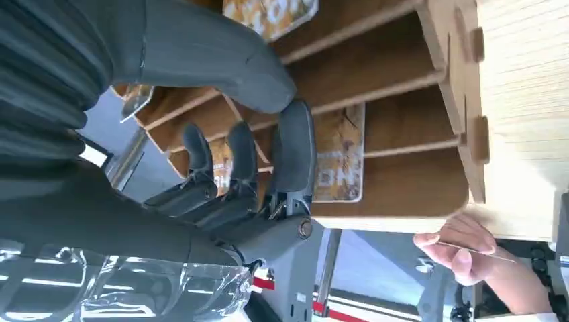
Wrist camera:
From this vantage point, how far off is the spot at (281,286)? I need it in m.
The camera is 1.278 m from the spot at (281,286).

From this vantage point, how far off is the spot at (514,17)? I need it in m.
The camera is 0.169 m from the spot at (514,17).

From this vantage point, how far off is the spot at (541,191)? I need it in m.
The camera is 0.320 m from the spot at (541,191).

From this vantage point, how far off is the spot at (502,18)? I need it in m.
The camera is 0.171 m from the spot at (502,18).

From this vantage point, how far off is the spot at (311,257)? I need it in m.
The camera is 1.409 m from the spot at (311,257).

